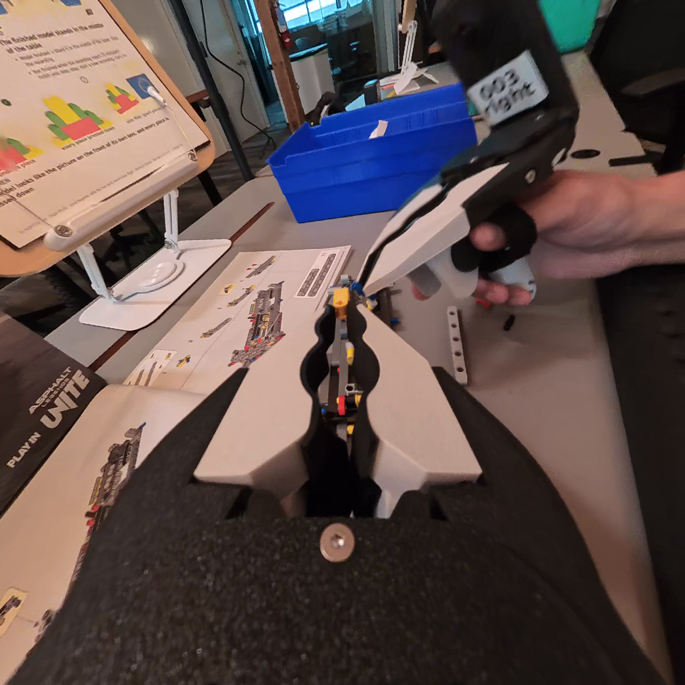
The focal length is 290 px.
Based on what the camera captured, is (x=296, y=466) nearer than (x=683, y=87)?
Yes

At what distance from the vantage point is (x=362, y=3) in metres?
4.938

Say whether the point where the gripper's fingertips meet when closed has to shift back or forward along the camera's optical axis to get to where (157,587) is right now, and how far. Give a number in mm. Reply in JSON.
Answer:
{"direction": "back", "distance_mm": 108}

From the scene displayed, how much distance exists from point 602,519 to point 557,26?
4.274 feet

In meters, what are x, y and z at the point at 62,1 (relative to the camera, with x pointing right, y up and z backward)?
(-0.310, 0.377, -0.318)

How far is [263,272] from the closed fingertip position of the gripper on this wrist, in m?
0.290

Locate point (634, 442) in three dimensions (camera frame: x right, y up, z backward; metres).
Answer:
(0.169, -0.058, -0.166)

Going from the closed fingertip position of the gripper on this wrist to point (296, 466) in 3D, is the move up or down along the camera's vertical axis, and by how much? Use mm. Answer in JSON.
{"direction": "down", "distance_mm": 44}

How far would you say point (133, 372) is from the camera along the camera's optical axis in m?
0.321

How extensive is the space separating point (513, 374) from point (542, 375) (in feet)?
0.063

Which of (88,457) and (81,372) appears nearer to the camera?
(88,457)

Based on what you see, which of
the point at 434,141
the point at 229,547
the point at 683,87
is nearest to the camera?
the point at 229,547

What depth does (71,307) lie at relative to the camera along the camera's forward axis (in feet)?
4.744

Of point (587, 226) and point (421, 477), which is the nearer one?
point (421, 477)

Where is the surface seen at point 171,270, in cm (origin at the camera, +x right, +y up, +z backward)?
(-27.3, 11.5, -46.0)

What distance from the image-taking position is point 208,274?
448 mm

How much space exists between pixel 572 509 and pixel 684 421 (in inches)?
3.05

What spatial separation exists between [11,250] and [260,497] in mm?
380

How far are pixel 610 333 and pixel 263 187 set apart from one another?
0.707 meters

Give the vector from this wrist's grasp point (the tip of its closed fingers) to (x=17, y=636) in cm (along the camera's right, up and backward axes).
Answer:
(-20.1, -19.6, -2.5)

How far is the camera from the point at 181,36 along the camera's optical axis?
3.644 metres

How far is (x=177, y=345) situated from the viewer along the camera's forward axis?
0.334 meters

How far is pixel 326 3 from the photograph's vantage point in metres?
4.851

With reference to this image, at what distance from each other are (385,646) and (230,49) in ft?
21.092

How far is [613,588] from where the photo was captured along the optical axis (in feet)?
0.449

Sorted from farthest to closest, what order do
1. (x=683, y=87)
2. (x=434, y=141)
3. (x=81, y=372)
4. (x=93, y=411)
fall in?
1. (x=683, y=87)
2. (x=434, y=141)
3. (x=81, y=372)
4. (x=93, y=411)

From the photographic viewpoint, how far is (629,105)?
29.50 inches
